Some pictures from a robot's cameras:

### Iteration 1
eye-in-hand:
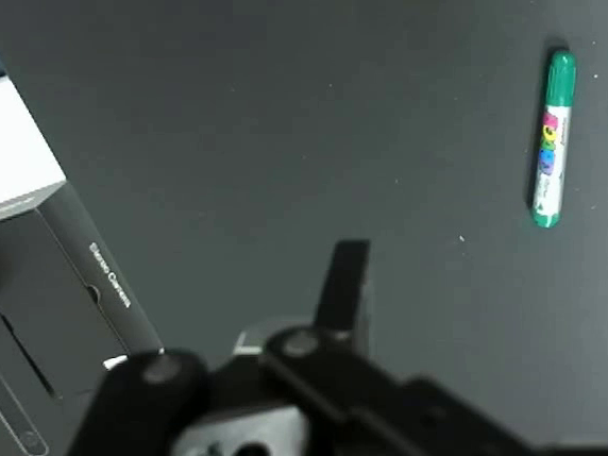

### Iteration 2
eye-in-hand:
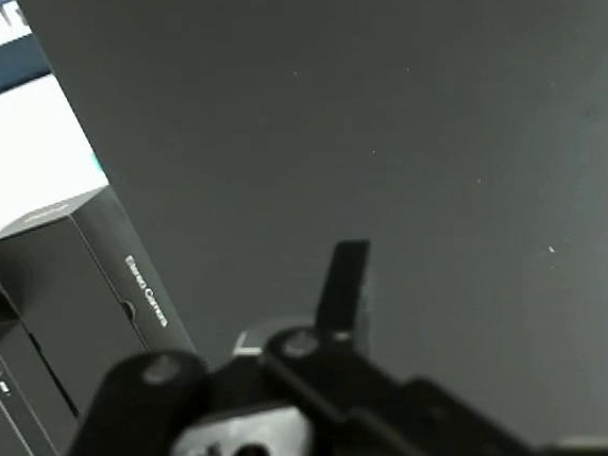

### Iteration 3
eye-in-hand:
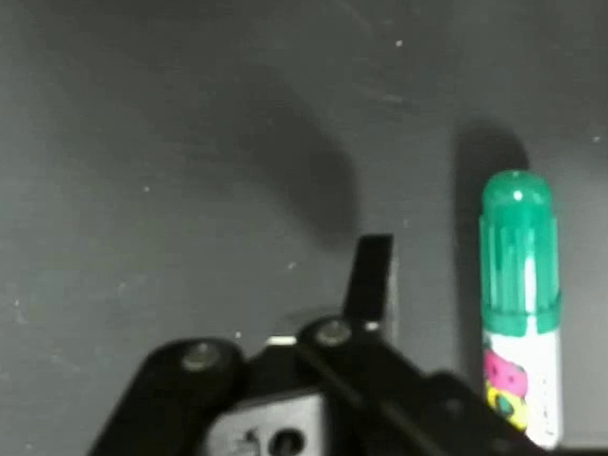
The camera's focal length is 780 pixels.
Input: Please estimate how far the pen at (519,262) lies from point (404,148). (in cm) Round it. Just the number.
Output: 4
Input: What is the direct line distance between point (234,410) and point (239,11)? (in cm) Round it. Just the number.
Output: 9
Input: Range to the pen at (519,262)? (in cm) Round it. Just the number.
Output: 16
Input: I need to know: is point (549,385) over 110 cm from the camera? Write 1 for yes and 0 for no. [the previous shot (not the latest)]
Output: 0
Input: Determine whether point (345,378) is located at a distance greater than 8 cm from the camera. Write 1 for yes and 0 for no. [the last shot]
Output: 1
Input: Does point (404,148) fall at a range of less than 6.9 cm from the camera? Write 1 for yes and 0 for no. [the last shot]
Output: 0
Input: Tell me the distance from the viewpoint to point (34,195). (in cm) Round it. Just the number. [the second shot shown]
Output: 80
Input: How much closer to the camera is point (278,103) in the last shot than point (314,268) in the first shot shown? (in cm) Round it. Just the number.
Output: 41
